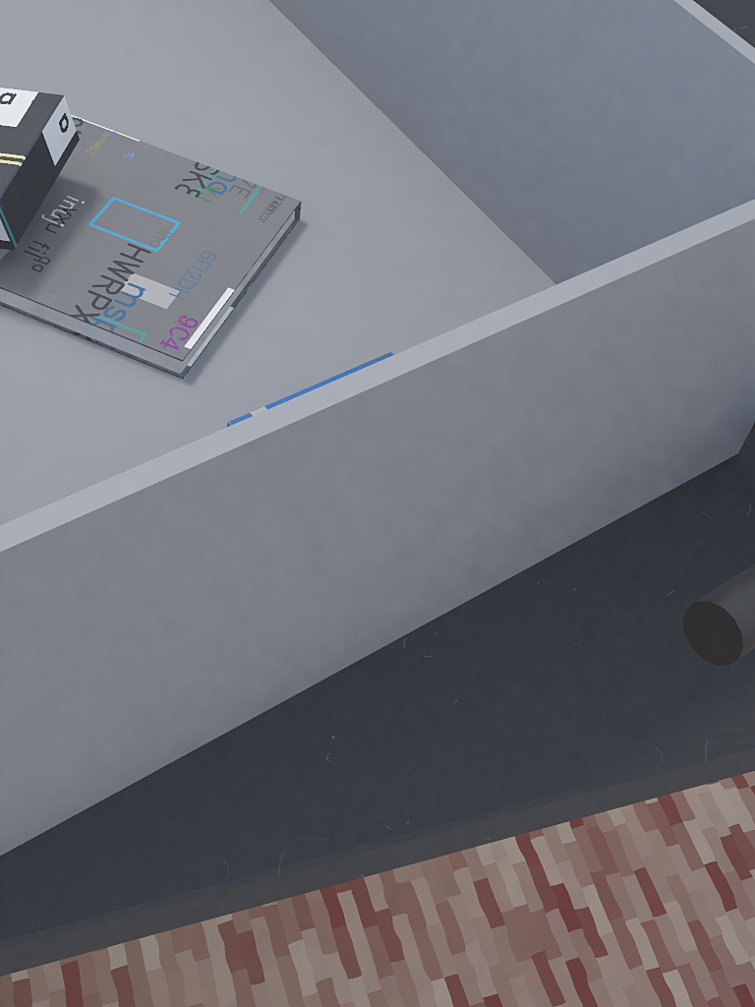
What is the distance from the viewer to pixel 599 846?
1.42 meters

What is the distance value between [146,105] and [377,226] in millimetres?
150

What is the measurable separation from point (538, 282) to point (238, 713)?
0.943 feet

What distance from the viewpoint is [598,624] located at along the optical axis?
540mm

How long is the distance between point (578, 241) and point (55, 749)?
35.4cm

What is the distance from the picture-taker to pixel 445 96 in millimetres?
671

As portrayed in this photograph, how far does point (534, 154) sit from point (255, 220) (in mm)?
139

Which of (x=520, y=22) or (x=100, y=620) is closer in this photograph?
(x=100, y=620)

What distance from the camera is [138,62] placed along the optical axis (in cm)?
72.8

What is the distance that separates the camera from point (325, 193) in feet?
2.23

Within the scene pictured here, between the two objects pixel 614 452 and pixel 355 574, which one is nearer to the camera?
pixel 355 574

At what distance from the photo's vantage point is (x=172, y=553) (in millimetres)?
377

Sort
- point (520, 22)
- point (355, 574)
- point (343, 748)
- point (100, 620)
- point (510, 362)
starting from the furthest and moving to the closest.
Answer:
point (520, 22)
point (343, 748)
point (355, 574)
point (510, 362)
point (100, 620)

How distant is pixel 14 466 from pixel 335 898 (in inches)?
35.95

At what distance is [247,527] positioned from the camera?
391mm

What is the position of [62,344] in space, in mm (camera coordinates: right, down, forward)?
(-144, -72, 595)

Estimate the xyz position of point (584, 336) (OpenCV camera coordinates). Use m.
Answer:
(0.068, -0.055, 0.431)

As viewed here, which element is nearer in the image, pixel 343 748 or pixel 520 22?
pixel 343 748

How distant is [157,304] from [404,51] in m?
0.20

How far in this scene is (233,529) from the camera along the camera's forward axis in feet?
1.27

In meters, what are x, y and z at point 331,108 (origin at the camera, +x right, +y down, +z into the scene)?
(-0.025, -0.218, 0.723)

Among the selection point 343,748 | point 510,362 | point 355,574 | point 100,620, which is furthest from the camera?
point 343,748

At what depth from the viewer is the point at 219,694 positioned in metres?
0.46
